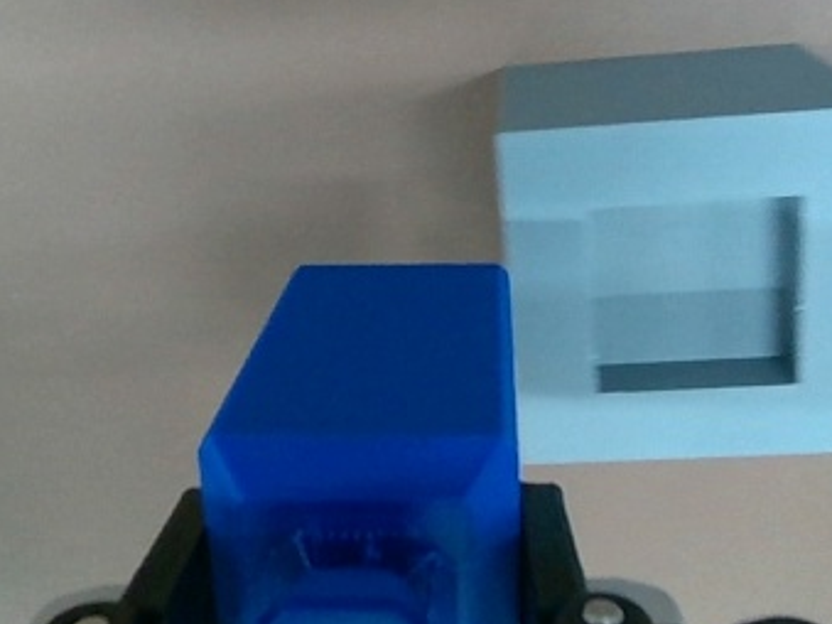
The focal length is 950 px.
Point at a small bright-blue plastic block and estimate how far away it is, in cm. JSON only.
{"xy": [359, 458], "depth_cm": 13.2}
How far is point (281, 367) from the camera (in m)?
0.15
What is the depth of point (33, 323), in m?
0.34
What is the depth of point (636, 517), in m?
0.34
